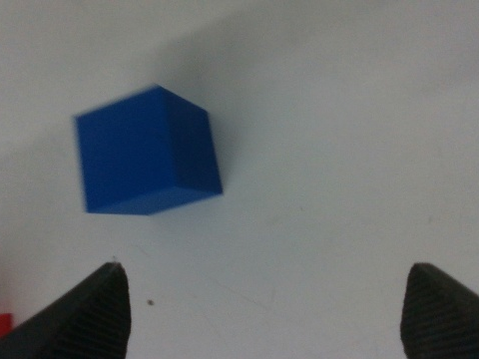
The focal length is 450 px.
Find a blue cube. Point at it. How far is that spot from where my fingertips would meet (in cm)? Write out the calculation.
Where the fingertips would meet: at (262, 303), depth ≈ 11.9 cm
Blue cube: at (145, 140), depth ≈ 20.6 cm
Ahead = object depth - fingertip depth = 20.6 - 11.9 = 8.7 cm
Right of the fingertips ≈ -4.8 cm
Down from the fingertips ≈ -5.1 cm
Total distance = sqrt(ahead^2 + right^2 + down^2) = sqrt(8.7^2 + (-4.8)^2 + (-5.1)^2) = 11.2 cm
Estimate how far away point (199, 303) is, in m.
0.240
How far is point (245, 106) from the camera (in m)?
0.243
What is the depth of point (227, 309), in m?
0.233
